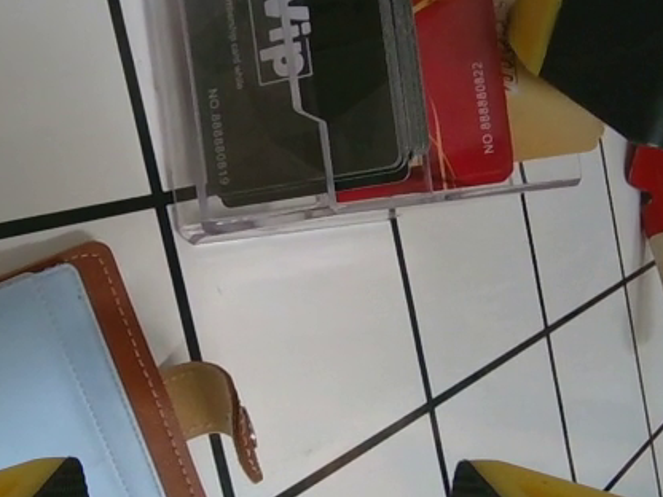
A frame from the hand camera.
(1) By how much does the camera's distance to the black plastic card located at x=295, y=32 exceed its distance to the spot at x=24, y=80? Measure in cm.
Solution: The black plastic card located at x=295, y=32 sits 2.5 cm further back.
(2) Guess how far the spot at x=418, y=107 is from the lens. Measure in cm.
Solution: Somewhere near 16.9 cm.
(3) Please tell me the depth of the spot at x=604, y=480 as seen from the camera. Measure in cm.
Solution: Estimated at 35.9 cm.
